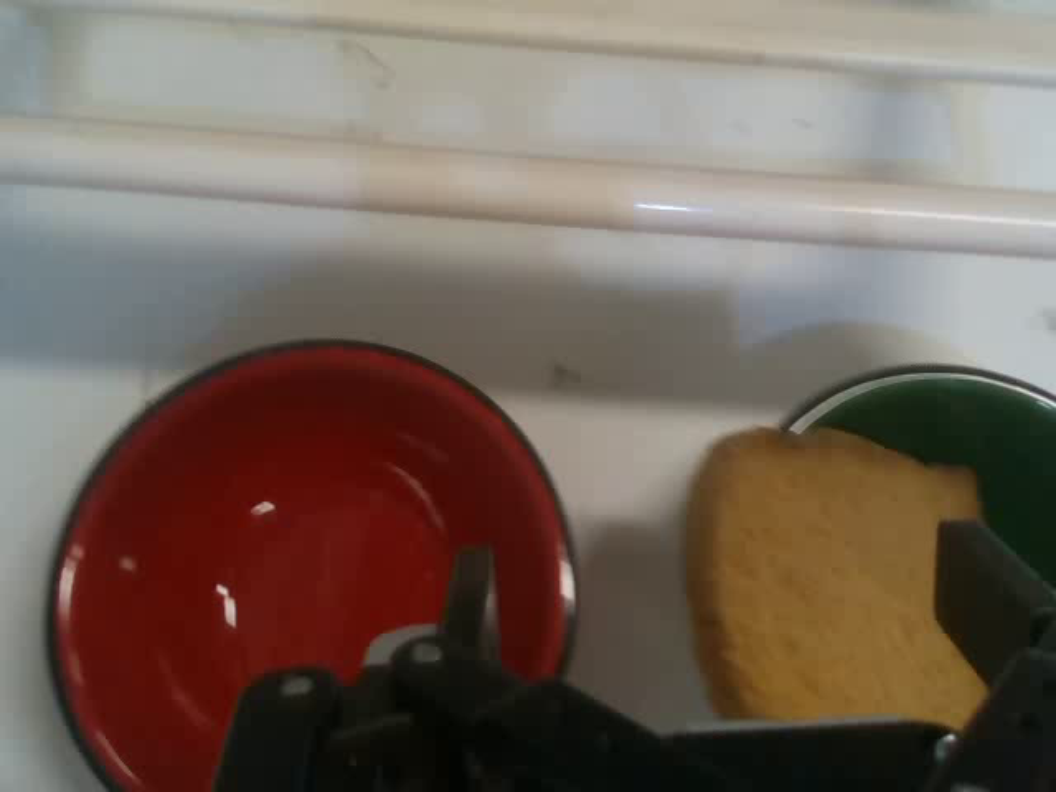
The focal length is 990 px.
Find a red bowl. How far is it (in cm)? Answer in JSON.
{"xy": [299, 545], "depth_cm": 35.5}
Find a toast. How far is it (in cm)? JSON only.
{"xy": [825, 576], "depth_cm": 29.2}
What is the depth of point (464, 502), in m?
0.346
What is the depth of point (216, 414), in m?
0.322
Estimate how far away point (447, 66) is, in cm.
42.6
